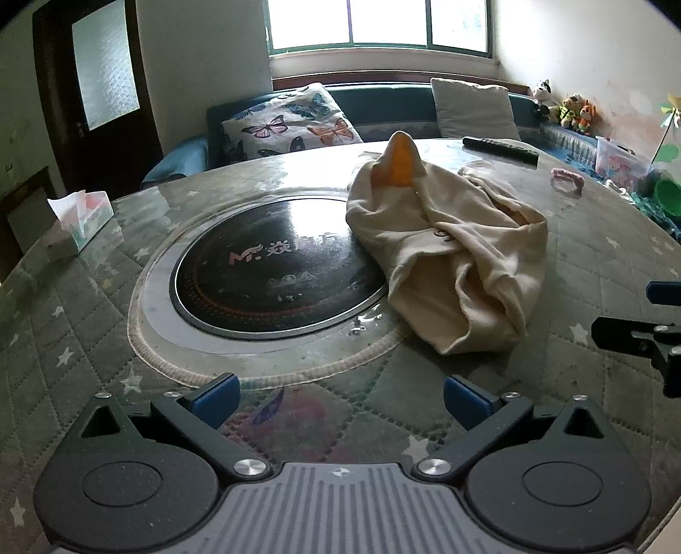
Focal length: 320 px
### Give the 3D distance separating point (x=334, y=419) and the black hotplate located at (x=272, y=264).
It comes to 16.9 centimetres.

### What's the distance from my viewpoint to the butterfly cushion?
The butterfly cushion sits about 139.0 centimetres away.

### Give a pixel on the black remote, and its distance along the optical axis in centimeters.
(x=502, y=149), 53.1 centimetres

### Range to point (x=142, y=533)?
3.5 centimetres or so.

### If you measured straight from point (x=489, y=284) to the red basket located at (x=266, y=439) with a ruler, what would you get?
I don't see the red basket anywhere in the frame.

